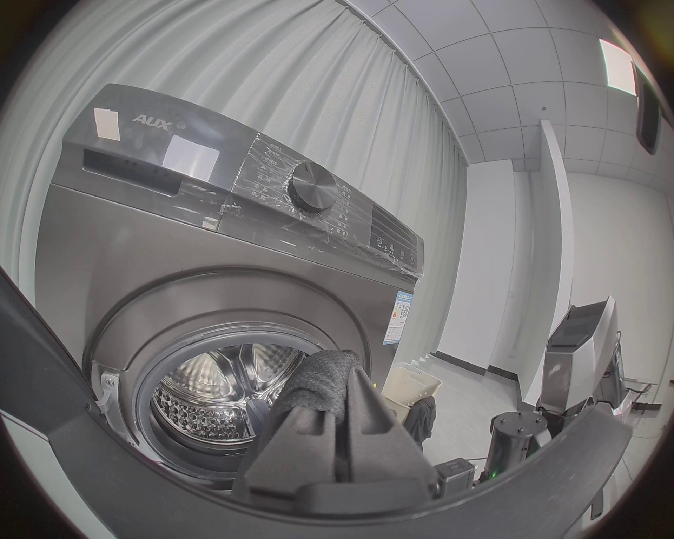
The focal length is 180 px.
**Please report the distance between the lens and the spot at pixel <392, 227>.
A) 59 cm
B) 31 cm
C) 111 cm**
B)

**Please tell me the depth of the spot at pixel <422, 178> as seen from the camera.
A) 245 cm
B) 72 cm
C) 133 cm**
C)

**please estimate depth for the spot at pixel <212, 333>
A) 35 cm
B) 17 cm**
B)

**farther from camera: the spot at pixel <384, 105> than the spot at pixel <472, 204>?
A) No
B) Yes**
A)

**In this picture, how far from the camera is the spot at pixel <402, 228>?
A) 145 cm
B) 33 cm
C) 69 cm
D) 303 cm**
B)

